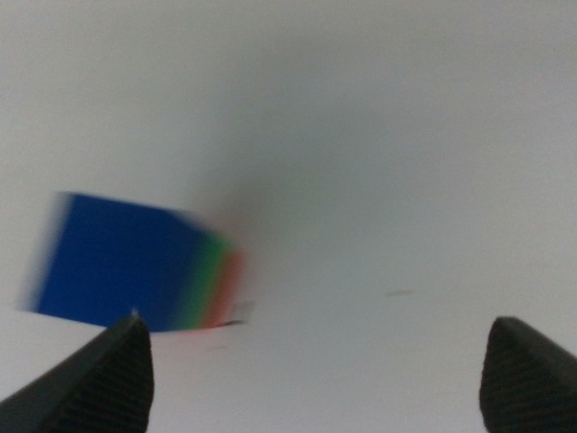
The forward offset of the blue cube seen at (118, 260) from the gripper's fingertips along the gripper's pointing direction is 0.115m.
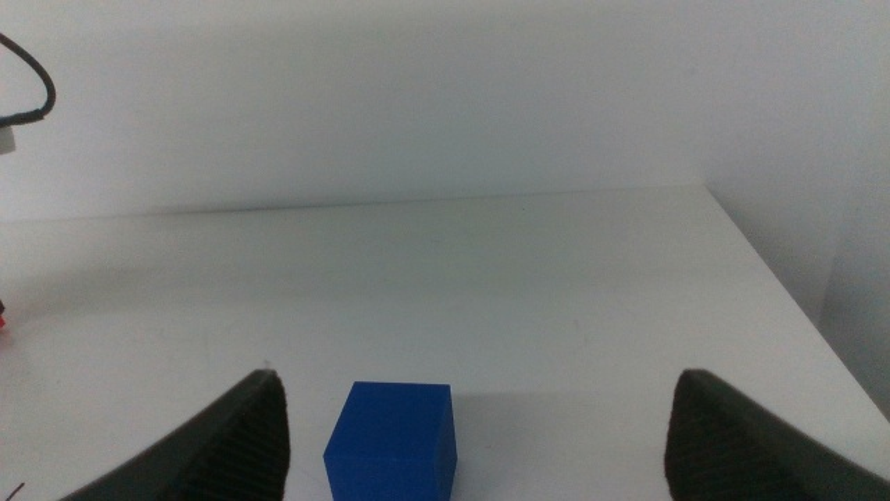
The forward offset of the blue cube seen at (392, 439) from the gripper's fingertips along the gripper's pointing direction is 0.136m.
